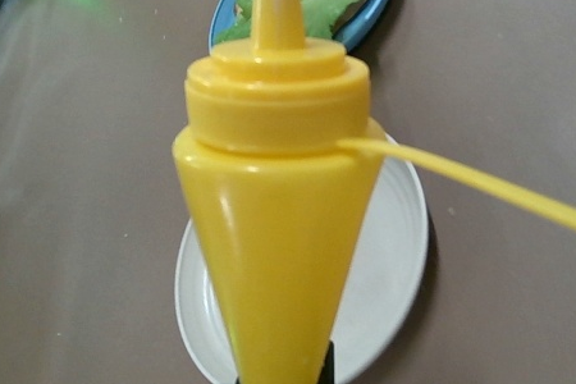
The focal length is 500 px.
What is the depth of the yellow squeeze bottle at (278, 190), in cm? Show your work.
Physical size ≈ 3.9 cm
Endpoints: (178, 171), (366, 208)
Size in pixels = √((366 − 178)² + (208 − 171)²) = 192 px
Distance = focal length × physical size ÷ size in pixels = 500 × 3.9 ÷ 192 = 10.2 cm
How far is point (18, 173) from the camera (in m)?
0.629
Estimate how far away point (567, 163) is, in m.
0.280
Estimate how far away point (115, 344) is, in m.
0.409
